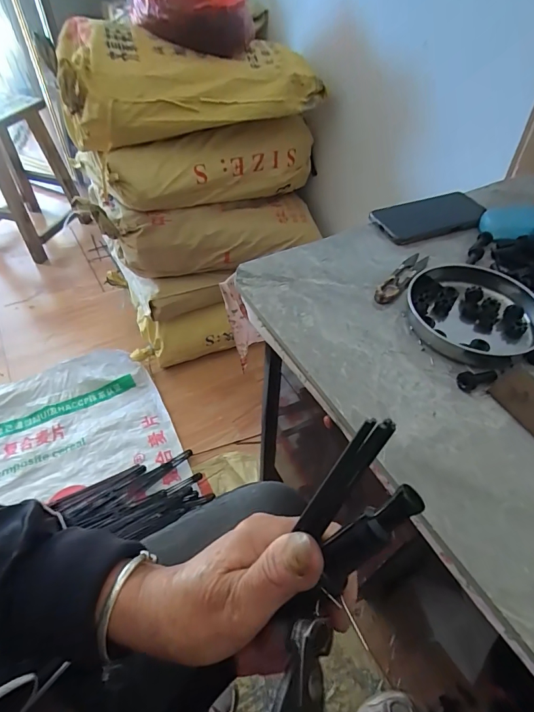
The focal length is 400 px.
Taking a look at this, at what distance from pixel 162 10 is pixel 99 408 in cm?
111.0

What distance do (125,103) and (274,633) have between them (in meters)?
1.090

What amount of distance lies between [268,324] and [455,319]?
222 mm

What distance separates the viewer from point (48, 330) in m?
1.608

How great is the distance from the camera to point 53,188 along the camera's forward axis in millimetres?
2391

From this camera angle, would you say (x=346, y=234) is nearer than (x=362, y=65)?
Yes

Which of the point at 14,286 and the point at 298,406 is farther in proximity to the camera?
the point at 14,286

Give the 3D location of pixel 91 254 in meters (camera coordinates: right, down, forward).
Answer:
(-0.846, -0.488, 1.944)

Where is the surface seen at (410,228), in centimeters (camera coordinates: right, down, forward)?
(22.5, -20.0, 63.1)

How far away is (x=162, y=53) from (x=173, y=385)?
3.155 feet

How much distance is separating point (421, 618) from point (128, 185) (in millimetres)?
1240

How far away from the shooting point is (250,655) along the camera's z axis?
209mm

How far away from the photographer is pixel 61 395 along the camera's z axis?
133.2 cm

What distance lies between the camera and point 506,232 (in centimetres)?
56.0

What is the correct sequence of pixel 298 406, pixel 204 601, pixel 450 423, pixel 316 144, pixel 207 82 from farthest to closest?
pixel 316 144 → pixel 207 82 → pixel 298 406 → pixel 450 423 → pixel 204 601

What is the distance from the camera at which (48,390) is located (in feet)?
4.398

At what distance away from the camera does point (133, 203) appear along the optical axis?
1043 mm

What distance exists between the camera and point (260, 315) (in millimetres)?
459

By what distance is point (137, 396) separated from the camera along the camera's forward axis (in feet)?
4.358

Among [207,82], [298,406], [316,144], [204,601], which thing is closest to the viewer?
[204,601]

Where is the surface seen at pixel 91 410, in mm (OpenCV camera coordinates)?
(-566, 176, 1296)

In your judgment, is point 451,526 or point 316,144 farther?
point 316,144

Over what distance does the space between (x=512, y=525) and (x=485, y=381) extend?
0.139 m
